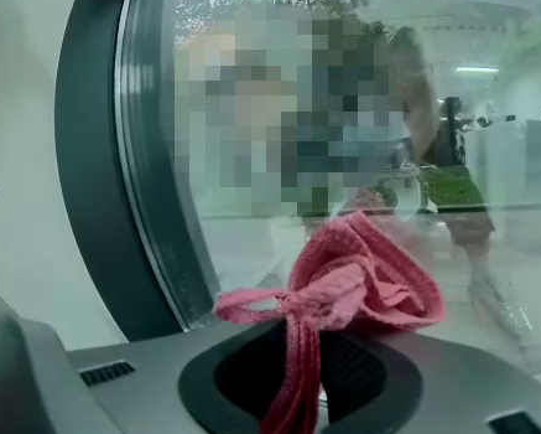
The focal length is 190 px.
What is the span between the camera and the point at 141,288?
0.28 metres

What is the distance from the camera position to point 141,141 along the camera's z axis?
0.28m

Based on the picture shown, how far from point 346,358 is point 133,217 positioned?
0.33 meters

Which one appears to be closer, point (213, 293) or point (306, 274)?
point (306, 274)

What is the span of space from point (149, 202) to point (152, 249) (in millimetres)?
77

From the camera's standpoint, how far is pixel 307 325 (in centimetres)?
8.9

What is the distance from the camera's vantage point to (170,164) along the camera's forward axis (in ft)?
1.06

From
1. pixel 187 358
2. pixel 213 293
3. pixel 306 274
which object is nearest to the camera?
pixel 187 358

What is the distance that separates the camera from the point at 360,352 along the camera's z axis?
58mm

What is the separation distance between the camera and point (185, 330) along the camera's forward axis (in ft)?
1.06

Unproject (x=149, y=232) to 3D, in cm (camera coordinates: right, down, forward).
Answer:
(-20.1, 2.5, 29.2)

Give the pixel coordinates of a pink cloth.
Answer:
[349, 278]

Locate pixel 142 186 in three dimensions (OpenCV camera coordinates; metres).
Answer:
(-0.209, -0.048, 0.284)

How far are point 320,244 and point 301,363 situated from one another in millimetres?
67

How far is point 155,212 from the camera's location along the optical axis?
0.995 ft

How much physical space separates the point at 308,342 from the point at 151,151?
1.151ft

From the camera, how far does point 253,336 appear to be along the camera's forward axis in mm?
73
